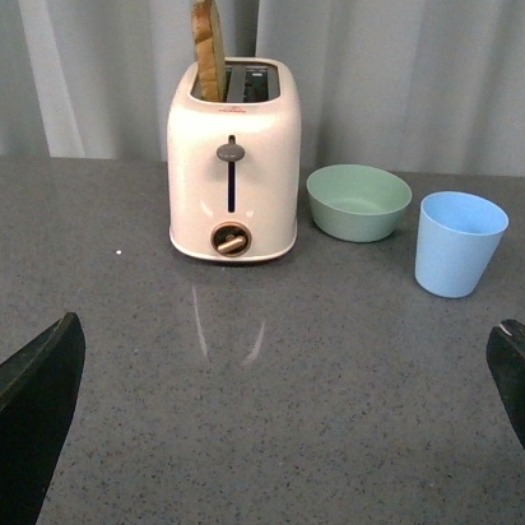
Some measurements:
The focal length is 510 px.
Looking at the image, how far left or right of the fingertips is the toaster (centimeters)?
1.2 centimetres left
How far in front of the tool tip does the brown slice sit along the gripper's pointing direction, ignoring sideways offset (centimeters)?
~43.6 centimetres
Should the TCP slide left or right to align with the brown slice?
left
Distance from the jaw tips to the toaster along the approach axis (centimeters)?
~33.6 centimetres
